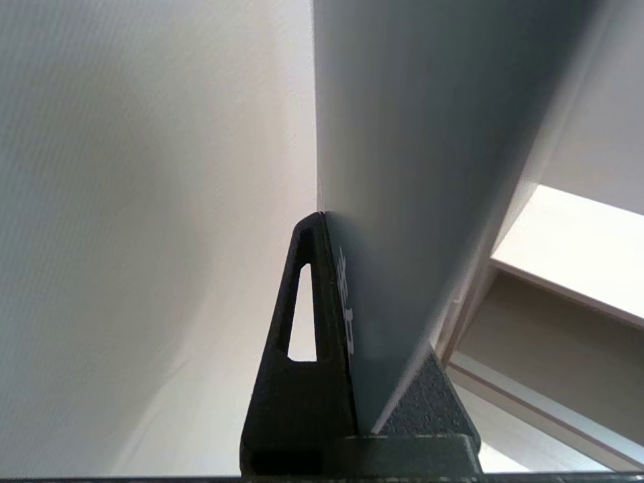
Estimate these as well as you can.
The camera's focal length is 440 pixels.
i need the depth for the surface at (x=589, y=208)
The depth is 115.8cm.
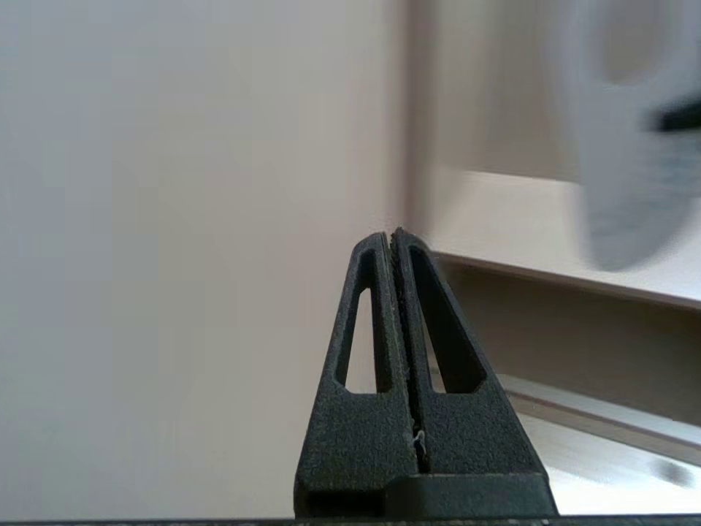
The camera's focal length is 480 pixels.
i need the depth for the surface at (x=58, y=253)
The depth is 29.4cm.
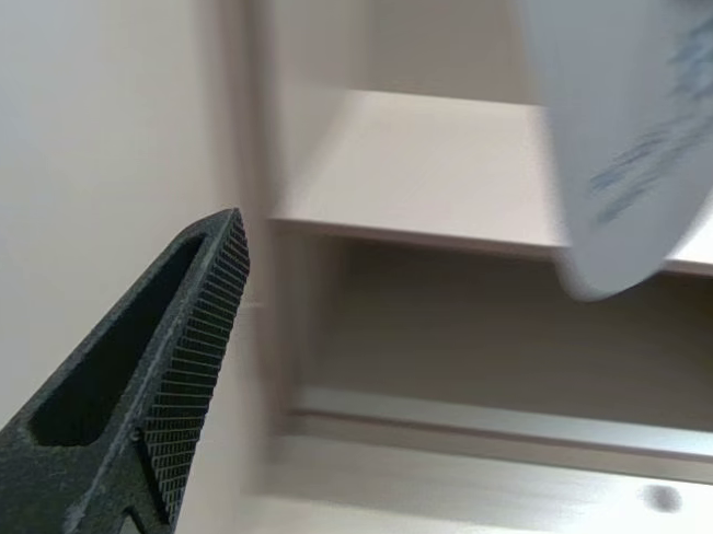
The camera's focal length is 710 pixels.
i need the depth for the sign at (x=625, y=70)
The depth is 17.3cm.
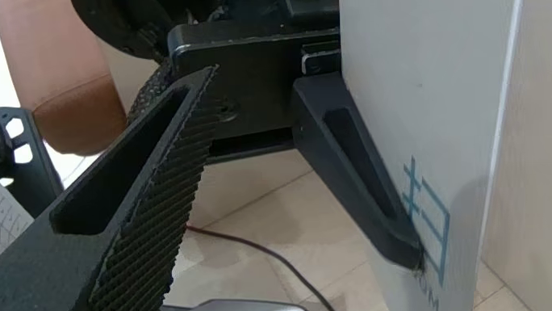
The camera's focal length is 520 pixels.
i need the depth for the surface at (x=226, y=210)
The depth is 117.4cm.
